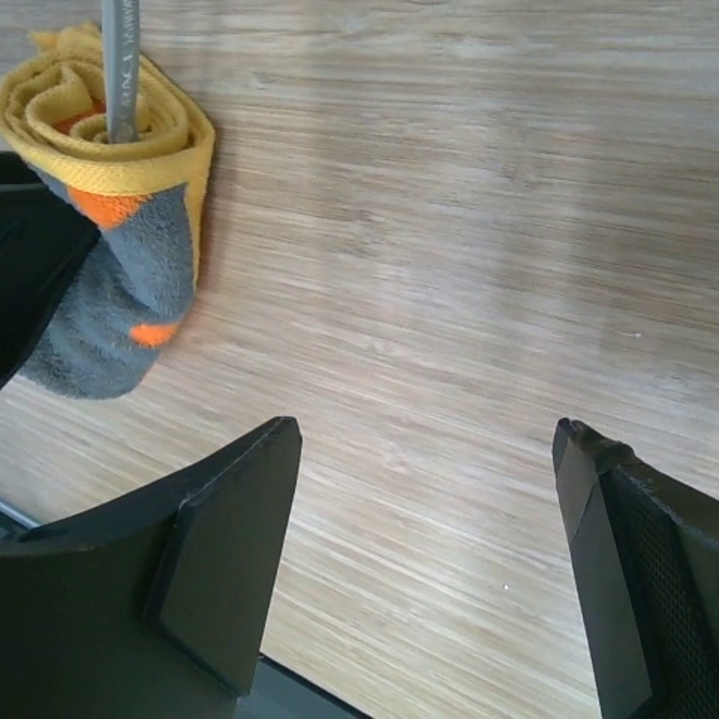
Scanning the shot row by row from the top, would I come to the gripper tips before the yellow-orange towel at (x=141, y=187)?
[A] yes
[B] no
B
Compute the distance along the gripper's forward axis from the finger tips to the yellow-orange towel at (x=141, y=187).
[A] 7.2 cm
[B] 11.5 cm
A
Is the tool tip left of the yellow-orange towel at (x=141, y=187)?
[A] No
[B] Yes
A
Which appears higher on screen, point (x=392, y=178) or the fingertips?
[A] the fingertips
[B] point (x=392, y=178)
B
